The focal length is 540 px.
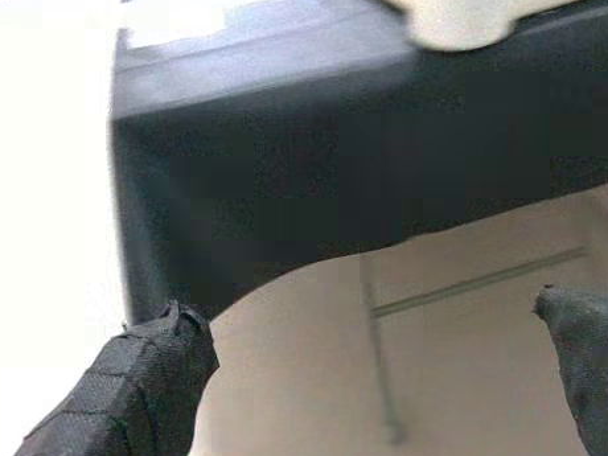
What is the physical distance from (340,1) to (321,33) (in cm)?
4.9

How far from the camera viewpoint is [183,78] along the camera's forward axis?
0.963 feet

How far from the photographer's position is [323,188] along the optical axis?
0.971 feet

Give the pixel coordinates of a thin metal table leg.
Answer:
[378, 368]

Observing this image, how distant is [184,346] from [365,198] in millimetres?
224

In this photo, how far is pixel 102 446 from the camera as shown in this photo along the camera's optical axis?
0.063 meters

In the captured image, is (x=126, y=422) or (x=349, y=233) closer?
(x=126, y=422)

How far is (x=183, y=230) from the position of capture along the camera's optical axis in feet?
0.907

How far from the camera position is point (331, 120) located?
27.9 cm

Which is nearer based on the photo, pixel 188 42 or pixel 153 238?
pixel 153 238

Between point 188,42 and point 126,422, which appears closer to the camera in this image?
point 126,422

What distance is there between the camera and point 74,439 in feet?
0.206

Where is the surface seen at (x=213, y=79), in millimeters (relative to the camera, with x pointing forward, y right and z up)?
(287, -46, 76)

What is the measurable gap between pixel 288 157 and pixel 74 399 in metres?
0.225

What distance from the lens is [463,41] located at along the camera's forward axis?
27.1 cm

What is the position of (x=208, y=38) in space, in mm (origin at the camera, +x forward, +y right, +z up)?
(331, -56, 112)

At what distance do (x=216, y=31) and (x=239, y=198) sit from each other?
0.117 m

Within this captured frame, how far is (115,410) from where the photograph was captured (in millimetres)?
67
